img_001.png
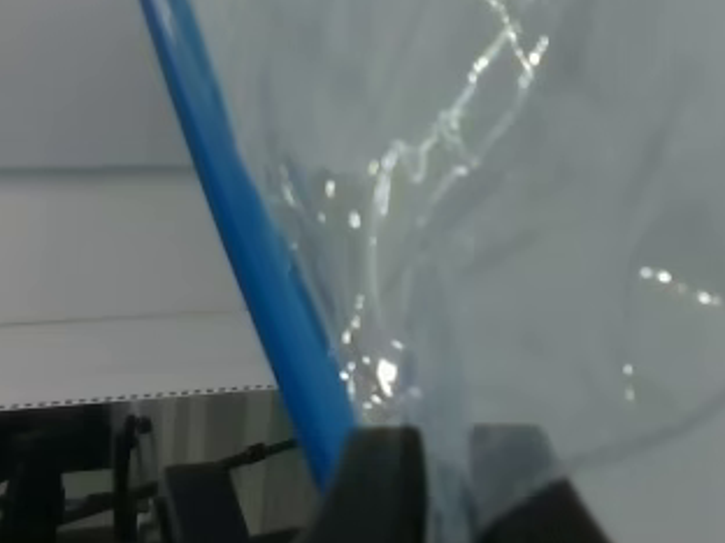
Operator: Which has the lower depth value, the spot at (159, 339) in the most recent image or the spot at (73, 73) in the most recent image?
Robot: spot at (73, 73) in the most recent image
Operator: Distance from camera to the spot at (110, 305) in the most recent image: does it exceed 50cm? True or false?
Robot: true
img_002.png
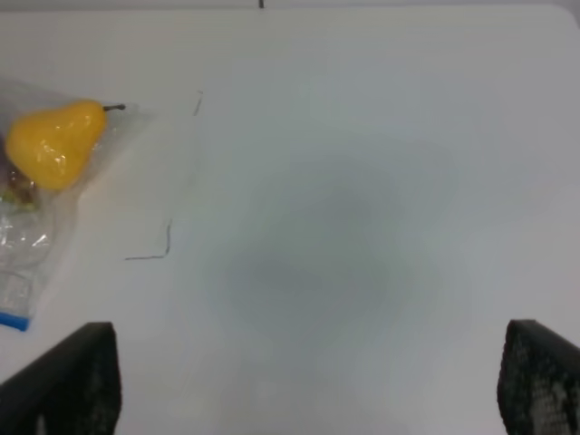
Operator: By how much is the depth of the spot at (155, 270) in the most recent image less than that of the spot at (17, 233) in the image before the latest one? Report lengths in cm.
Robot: 28.6
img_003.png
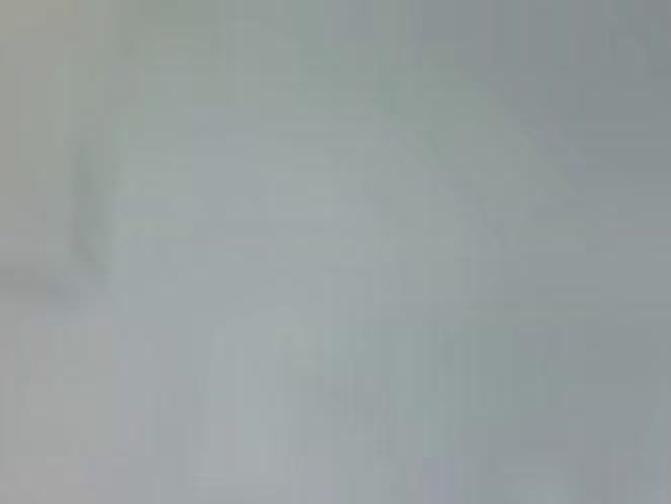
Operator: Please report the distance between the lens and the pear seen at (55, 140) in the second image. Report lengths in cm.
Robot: 49.4
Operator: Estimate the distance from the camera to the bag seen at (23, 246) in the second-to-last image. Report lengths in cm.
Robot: 48.6
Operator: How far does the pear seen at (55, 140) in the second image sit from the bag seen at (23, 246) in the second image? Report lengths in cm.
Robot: 9.8
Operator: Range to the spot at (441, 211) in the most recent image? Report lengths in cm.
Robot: 28.3
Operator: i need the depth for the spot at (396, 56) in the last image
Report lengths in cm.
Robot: 27.6
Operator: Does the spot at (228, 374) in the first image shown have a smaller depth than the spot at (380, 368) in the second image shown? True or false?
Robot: false
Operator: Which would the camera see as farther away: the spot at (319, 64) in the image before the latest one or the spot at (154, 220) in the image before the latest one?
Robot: spot at (319, 64) in the image before the latest one
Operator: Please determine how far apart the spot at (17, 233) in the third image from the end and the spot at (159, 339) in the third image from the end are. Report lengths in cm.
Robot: 10.9
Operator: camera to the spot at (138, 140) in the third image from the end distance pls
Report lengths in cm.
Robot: 69.3
